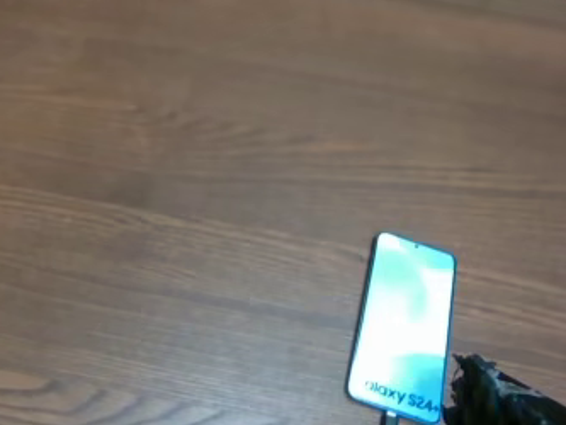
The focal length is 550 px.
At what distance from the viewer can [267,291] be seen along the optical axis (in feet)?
1.594

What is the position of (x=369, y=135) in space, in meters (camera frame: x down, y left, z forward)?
(-0.082, -0.089, 0.603)

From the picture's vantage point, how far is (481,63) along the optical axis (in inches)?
27.52

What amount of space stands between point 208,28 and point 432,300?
381 millimetres

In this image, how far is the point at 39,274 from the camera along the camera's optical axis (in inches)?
17.45

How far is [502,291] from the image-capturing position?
0.543m

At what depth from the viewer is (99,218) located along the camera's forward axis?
18.97 inches

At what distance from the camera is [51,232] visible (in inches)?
18.28

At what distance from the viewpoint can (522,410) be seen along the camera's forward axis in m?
0.085

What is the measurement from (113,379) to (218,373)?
83mm

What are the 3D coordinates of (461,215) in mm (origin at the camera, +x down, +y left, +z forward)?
(2, -172, 577)

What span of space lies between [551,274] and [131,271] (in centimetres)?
39.4

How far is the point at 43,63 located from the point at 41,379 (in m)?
0.331

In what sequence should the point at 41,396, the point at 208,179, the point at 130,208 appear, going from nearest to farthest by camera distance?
the point at 41,396
the point at 130,208
the point at 208,179

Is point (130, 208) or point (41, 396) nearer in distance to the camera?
point (41, 396)

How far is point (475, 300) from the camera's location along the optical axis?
0.532 m

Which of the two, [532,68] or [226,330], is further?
[532,68]

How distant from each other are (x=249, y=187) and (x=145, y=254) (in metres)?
0.122

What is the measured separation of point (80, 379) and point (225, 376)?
11.3cm

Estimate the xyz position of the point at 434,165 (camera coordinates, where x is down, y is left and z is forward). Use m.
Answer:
(-0.049, -0.153, 0.601)

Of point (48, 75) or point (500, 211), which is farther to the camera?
point (500, 211)

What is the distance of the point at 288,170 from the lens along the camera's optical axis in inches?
21.88

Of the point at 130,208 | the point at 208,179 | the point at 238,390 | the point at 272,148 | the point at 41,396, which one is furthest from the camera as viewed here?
the point at 272,148
